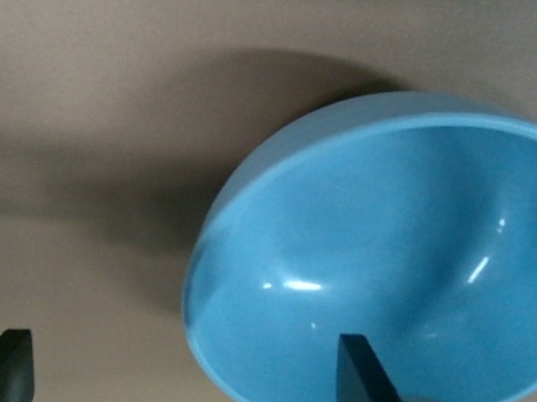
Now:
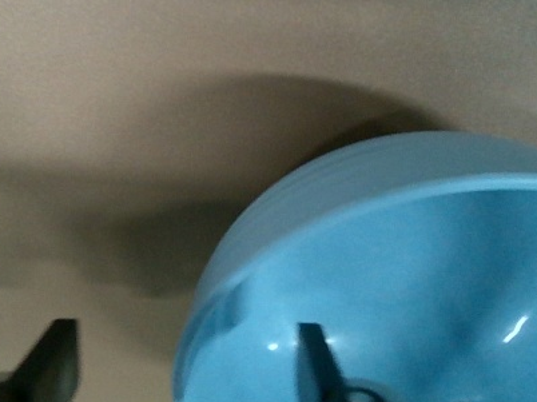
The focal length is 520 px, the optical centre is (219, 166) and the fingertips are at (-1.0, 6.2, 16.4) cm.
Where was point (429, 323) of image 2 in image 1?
[406, 266]
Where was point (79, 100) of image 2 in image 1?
[103, 71]
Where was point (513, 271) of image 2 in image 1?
[476, 218]
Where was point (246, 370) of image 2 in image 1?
[246, 310]
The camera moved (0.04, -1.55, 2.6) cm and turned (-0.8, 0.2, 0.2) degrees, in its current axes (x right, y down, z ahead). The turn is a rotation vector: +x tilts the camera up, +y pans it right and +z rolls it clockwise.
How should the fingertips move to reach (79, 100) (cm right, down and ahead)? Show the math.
Match in image 1: (103, 71)
Lens distortion: small
With the camera's turn undone = (103, 71) rotated by (0.8, -0.2, -0.2) degrees = (100, 64)
Disparity in y = 64 - 100 = -36 px
Pixels from centre = 64 - 166 = -102 px
Depth = (focal length * move down - pixels from centre * move ahead) / disparity = (520 * (-1.55) - (-102) * 2.6) / (-36) = (-806 - (-265.2)) / (-36) = -540.8 / (-36) = 15.0 cm
Right of the camera = (x - centre x) * depth / focal length = (79 - 219) * 15.0 / 520 = -4.0 cm
Down from the camera = (y - centre y) * depth / focal length = (100 - 166) * 15.0 / 520 = -1.9 cm
Offset = (right, down, depth) - fingertips = (-4.0, -1.9, 15.0) - (-1.0, 6.2, 16.4) = (-3.0, -8.1, -1.4) cm
Between the fingers? no
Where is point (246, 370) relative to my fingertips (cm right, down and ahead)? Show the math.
Match in image 1: (246, 310)
Lens distortion: small
With the camera's turn undone = (246, 310) rotated by (0.8, -0.2, -0.2) degrees = (245, 302)
Disparity in y = 302 - 370 = -68 px
Pixels from centre = 302 - 166 = 136 px
Depth = (focal length * move down - pixels from centre * move ahead) / disparity = (520 * (-1.55) - 136 * 2.6) / (-68) = (-806 - 353.6) / (-68) = -1159.6 / (-68) = 17.1 cm
Right of the camera = (x - centre x) * depth / focal length = (246 - 219) * 17.1 / 520 = 0.9 cm
Down from the camera = (y - centre y) * depth / focal length = (370 - 166) * 17.1 / 520 = 6.7 cm
Offset = (right, down, depth) - fingertips = (0.9, 6.7, 17.1) - (-1.0, 6.2, 16.4) = (1.9, 0.5, 0.7) cm
Between the fingers? maybe
